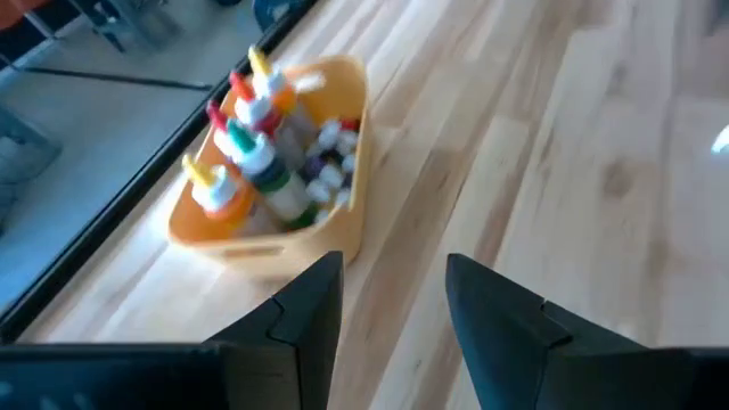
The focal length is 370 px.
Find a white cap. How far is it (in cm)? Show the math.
Pixel: (216, 195)
Edges: (200, 204), (229, 176)
Size in the image = sqrt((229 - 200)**2 + (204 - 176)**2) = 40 px
True size ~ 3.0 cm
Distance = focal length * true size / size in the image = 370 * 3.0 / 40 = 27.8 cm
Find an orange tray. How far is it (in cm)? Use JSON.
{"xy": [269, 255], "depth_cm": 26.6}
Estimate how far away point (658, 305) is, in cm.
22.9
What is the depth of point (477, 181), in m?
0.323
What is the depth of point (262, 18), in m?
0.641
